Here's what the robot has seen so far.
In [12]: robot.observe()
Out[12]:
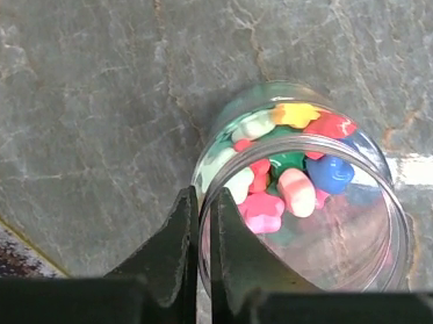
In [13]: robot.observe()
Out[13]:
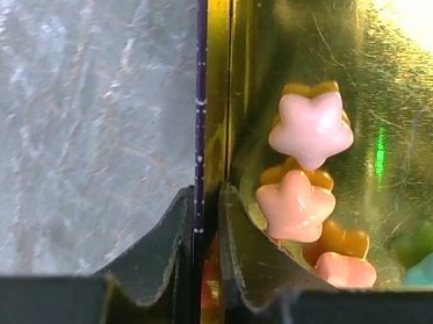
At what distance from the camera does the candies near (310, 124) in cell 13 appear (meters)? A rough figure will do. 0.15 metres.
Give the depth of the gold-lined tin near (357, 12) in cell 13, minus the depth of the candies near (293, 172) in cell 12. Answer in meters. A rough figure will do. -0.05 metres.
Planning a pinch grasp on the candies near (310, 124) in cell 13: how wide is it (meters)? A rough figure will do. 0.03 metres.
